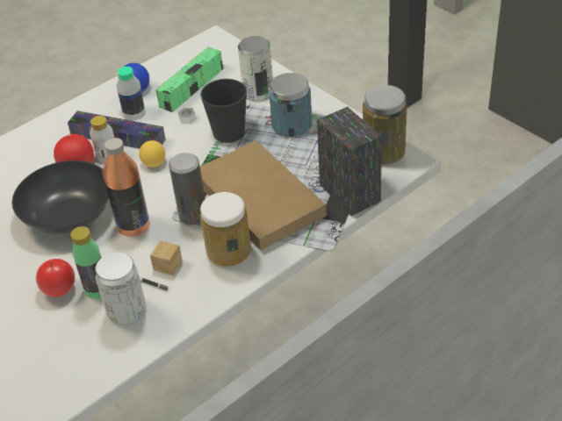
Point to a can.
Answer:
(255,67)

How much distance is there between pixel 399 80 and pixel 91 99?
137.6cm

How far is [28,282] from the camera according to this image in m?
1.589

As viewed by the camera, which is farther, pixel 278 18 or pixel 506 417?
pixel 278 18

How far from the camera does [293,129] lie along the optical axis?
71.18 inches

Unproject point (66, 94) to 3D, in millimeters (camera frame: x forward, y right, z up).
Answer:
(3306, -771, 418)

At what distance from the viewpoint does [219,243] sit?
154.2 centimetres

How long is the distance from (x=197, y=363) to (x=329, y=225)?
0.906 metres

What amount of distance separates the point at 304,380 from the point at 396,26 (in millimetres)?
2112

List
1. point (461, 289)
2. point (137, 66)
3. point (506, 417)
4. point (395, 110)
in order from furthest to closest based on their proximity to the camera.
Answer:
point (137, 66) → point (395, 110) → point (506, 417) → point (461, 289)

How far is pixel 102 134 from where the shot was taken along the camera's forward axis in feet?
5.782

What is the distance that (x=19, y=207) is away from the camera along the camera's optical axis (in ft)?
5.500

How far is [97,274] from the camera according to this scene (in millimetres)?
1444

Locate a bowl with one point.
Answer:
[61, 196]

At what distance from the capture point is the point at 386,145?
1709mm

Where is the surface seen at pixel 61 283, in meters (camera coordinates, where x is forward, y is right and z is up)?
(1.525, -0.364, -0.121)

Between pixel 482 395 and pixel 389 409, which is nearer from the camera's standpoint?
pixel 389 409

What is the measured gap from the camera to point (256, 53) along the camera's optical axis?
1.837m

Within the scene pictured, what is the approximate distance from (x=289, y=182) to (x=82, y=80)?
6.170 feet
